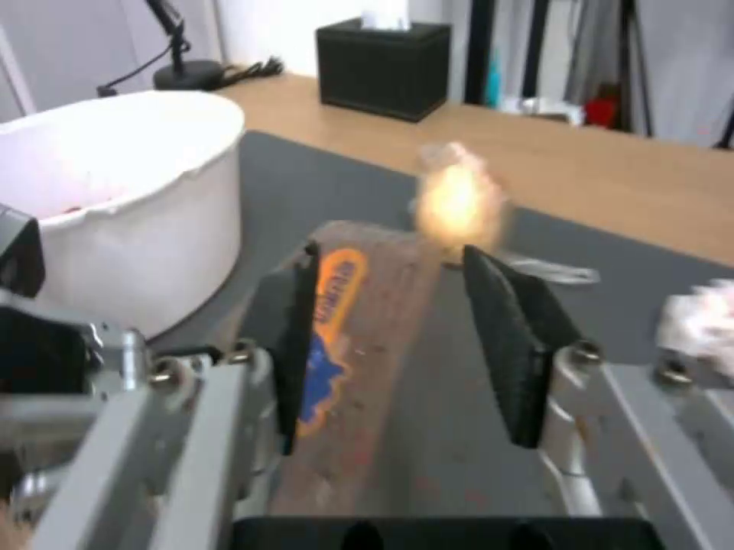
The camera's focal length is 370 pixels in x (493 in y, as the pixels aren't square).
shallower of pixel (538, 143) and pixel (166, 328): pixel (166, 328)
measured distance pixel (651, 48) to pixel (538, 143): 2352 millimeters
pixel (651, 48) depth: 2178 millimeters
